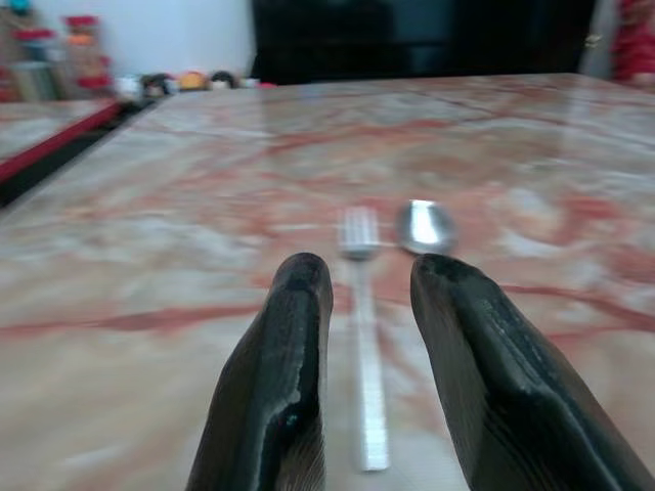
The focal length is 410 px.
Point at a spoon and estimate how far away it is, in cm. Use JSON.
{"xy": [426, 224], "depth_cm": 28.2}
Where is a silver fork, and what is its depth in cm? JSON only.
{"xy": [360, 308], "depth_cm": 23.0}
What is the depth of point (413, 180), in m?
0.389
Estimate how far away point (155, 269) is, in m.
0.278
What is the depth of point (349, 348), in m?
0.207
